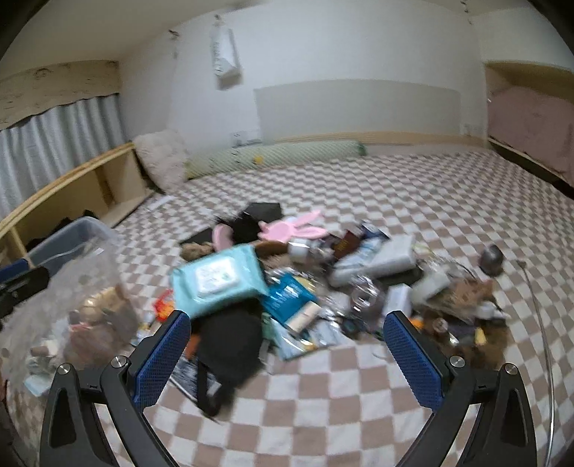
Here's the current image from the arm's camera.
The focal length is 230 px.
Camera distance of the spot at pixel 179,86?
Answer: It's roughly 0.980 m from the lens.
what's the gap in depth from the spot at pixel 276,278 to the spot at pixel 330,156
Answer: Roughly 0.650 m farther from the camera.
I'd like to know the distance between the spot at pixel 274,329 and the spot at pixel 330,156.
Answer: They're about 0.892 m apart.
Tell me how far it is between the spot at pixel 269,56 and the spot at pixel 214,121.
Answer: 0.458 m
